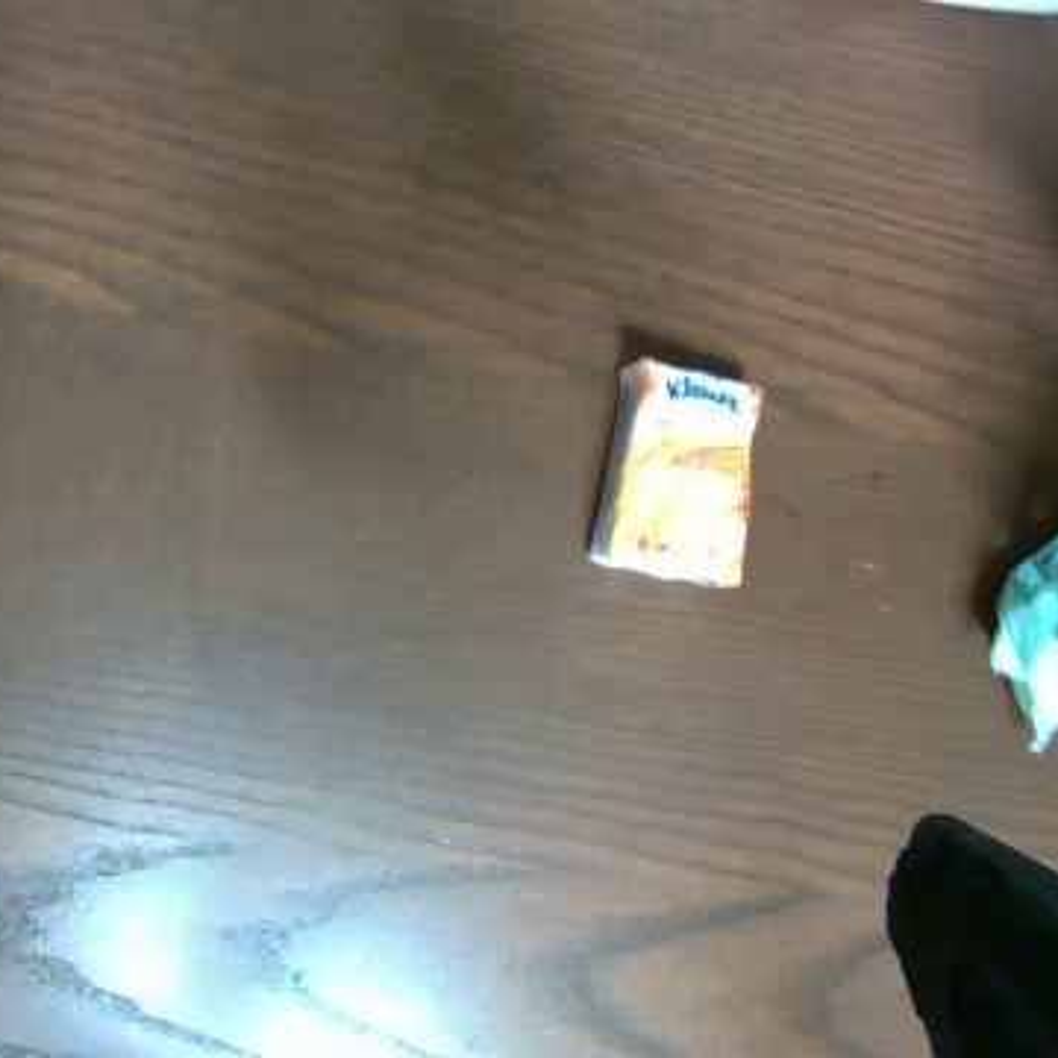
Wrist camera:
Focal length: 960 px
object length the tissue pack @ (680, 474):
7.5 centimeters
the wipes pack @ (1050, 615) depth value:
35.6 centimeters
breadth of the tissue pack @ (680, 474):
5.0 centimeters
